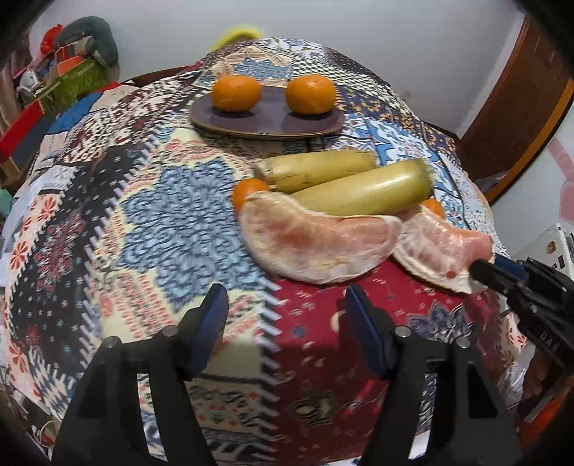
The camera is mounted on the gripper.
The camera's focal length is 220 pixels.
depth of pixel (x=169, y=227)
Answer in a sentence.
The depth is 145 millimetres.

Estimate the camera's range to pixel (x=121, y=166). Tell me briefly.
167 millimetres.

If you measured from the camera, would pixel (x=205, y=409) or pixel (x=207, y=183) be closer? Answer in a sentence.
Pixel (x=205, y=409) is closest.

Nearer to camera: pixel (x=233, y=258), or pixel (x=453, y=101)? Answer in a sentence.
Pixel (x=233, y=258) is closer.

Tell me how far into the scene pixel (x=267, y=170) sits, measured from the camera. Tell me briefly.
167 millimetres from the camera.

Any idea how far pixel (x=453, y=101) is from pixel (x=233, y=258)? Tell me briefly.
Just about 2277 millimetres.

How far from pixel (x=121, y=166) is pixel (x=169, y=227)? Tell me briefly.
roughly 102 millimetres

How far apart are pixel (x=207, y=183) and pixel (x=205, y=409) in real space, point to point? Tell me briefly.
Straight line: 167 millimetres.

